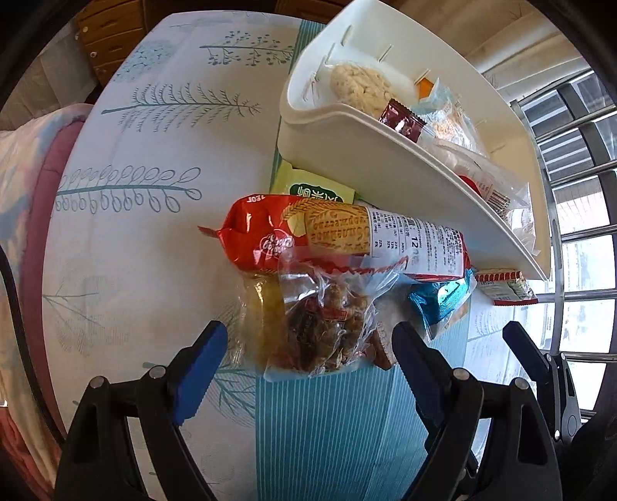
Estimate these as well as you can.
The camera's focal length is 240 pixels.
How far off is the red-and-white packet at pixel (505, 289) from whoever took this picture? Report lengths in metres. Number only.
0.192
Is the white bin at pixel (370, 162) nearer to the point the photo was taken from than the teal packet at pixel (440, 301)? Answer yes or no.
yes
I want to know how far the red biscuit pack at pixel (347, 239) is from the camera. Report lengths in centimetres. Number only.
11.6
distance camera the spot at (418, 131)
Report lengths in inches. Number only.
6.5
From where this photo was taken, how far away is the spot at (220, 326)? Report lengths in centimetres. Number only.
10.7
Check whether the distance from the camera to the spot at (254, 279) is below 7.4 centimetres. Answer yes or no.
no
